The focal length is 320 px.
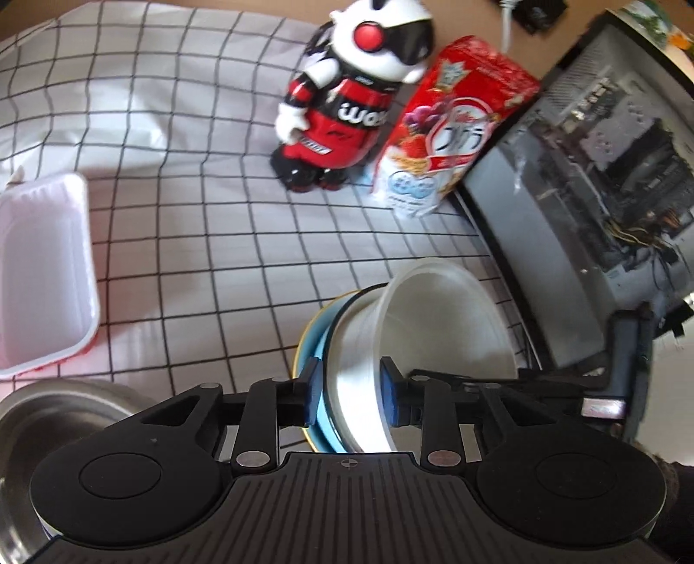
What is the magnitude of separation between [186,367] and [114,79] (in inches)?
10.87

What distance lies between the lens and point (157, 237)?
256 millimetres

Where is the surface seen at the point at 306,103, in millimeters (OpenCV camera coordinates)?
(-37, -163, 256)

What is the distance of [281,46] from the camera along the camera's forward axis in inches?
11.36

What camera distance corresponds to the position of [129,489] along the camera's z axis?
0.142 ft

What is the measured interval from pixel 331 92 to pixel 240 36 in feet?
0.44

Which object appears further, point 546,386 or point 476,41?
point 476,41

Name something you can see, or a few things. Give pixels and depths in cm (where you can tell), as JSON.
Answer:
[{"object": "blue plate", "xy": [319, 345]}, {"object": "steel bowl", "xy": [52, 417]}, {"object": "white rectangular tray", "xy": [43, 273]}, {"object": "red cereal bag", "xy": [451, 126], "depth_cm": 31.3}, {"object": "open computer case", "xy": [608, 173], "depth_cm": 29.4}, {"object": "white plastic bowl", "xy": [433, 329], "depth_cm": 19.0}]

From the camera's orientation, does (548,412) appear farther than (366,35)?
No

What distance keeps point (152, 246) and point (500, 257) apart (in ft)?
1.43

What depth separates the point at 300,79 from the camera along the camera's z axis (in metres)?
0.24

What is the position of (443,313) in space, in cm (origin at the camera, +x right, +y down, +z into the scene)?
(5.7, 1.6, 18.9)

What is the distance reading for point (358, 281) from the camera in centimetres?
33.9

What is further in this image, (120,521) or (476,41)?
(476,41)

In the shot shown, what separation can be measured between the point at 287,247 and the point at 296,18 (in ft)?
0.83

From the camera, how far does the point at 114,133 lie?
229 mm

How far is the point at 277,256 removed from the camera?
12.10 inches

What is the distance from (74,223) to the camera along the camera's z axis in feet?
0.71
